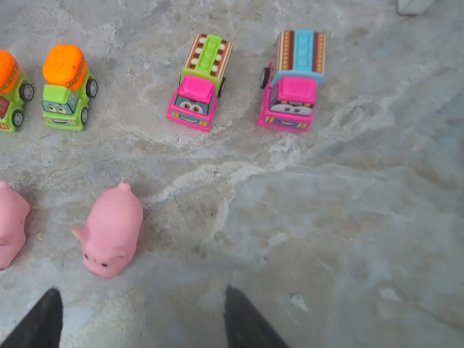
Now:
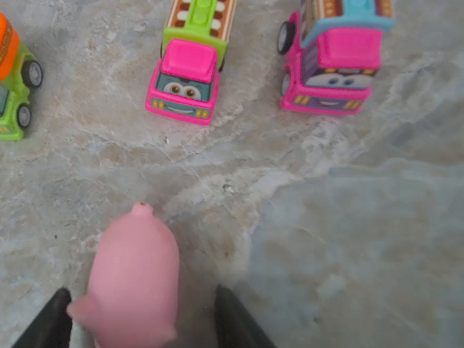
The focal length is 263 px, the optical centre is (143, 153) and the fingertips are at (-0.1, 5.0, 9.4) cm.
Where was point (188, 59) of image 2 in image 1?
[196, 88]
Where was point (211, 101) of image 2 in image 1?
[209, 116]
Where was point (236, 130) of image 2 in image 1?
[226, 137]
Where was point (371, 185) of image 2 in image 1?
[311, 179]
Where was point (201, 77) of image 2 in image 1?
[203, 99]
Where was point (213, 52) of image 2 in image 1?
[212, 85]
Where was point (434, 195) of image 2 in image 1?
[351, 188]
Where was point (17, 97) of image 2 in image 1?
[82, 102]
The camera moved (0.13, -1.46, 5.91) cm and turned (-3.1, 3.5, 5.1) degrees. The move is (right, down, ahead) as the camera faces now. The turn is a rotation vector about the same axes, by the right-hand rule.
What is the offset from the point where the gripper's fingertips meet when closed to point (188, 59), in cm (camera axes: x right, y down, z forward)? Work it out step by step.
Match in image 1: (196, 88)
Lens distortion: small
With the camera's turn undone = (196, 88) rotated by (3.1, -3.5, -5.1) degrees = (174, 70)
Shift in x = 174 - 188 = -14 px
Pixels from centre = 174 - 143 = 31 px
Depth = (focal length * move right - pixels from centre * move ahead) / shift = (263 * 0.13 - 31 * 5.91) / (-14) = (34.19 - 183.21) / (-14) = -149.02 / (-14) = 10.6 cm
Right of the camera ~ 1.8 cm
Down from the camera ~ -3.6 cm
From the fingertips = (right, down, depth) - fingertips = (1.8, -3.6, 10.6) - (-0.1, 5.0, 9.4) = (1.9, -8.6, 1.2) cm
Would the fingertips close on that exact spot? no
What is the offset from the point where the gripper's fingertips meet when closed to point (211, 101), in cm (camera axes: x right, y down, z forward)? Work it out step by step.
Match in image 1: (209, 116)
Lens distortion: small
With the camera's turn undone = (209, 116) rotated by (3.1, -3.5, -5.1) degrees = (189, 97)
Shift in x = 189 - 211 = -22 px
Pixels from centre = 189 - 143 = 46 px
Depth = (focal length * move right - pixels from centre * move ahead) / shift = (263 * 0.13 - 46 * 5.91) / (-22) = (34.19 - 271.86) / (-22) = -237.67 / (-22) = 10.8 cm
Right of the camera = (x - centre x) * depth / focal length = (211 - 143) * 10.8 / 263 = 2.8 cm
Down from the camera = (y - centre y) * depth / focal length = (101 - 153) * 10.8 / 263 = -2.1 cm
From the fingertips = (right, down, depth) - fingertips = (2.8, -2.1, 10.8) - (-0.1, 5.0, 9.4) = (2.9, -7.1, 1.4) cm
Would the fingertips close on that exact spot? no
